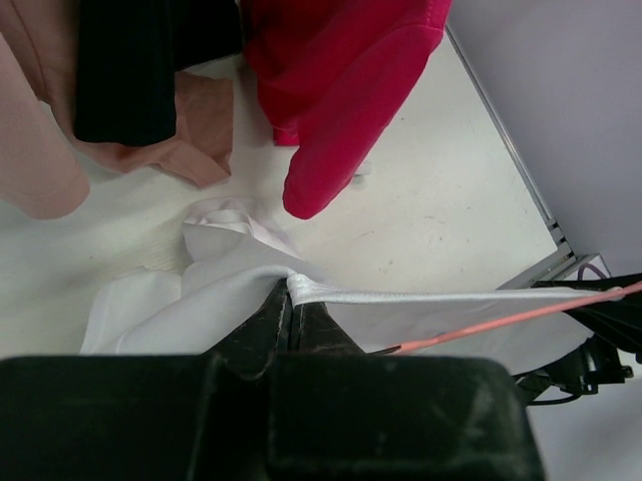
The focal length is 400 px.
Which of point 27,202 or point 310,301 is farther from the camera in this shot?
point 27,202

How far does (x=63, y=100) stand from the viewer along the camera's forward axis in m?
0.27

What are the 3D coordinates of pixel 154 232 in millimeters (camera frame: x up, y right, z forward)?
(12, -174, 432)

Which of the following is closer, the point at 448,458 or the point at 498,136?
the point at 448,458

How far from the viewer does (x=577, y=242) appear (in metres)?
0.71

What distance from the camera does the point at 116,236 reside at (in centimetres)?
41.7

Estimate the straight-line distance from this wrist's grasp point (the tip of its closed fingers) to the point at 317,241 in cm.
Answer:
35.7

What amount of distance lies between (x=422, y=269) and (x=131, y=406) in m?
0.55

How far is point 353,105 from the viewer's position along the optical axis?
11.10 inches

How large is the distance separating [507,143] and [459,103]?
0.12 m

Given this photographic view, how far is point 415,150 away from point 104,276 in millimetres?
461

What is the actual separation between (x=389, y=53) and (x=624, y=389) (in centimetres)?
72.3

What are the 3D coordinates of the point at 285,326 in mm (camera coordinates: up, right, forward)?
(-21, -7, 99)

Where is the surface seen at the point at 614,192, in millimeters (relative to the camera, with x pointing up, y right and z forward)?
(84, 492, 637)

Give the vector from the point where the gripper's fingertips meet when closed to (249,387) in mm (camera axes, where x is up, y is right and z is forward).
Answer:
(0, -2, -103)

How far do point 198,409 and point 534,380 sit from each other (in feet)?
2.13

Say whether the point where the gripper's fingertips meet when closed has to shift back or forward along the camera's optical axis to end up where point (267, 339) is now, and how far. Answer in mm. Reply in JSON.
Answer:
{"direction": "back", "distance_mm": 61}

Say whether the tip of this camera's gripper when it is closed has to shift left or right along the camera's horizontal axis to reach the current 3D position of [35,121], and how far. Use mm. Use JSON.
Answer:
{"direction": "left", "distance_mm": 147}

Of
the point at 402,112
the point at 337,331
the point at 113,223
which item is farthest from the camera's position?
the point at 402,112

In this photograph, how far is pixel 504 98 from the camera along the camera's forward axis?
28.77 inches

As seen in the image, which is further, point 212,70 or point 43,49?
point 212,70

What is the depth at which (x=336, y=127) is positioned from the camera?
0.30 metres

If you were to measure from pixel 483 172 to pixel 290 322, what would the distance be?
0.64 metres

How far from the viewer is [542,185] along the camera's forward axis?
72.9cm

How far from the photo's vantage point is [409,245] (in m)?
0.56

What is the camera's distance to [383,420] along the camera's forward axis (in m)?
0.03

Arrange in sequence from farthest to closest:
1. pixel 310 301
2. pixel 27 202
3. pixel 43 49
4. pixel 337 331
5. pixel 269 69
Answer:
1. pixel 269 69
2. pixel 27 202
3. pixel 43 49
4. pixel 310 301
5. pixel 337 331
